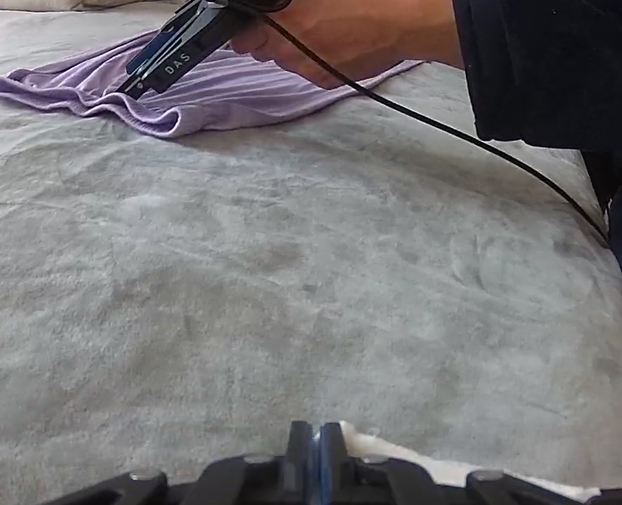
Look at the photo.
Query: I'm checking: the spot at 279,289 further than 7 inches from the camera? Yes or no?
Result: Yes.
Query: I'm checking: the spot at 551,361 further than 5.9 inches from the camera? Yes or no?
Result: Yes.
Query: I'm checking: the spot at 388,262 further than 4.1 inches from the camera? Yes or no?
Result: Yes.
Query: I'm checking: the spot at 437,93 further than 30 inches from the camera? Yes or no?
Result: No.
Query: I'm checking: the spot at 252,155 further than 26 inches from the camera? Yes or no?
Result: No.
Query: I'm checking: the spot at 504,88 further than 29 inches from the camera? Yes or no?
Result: No.
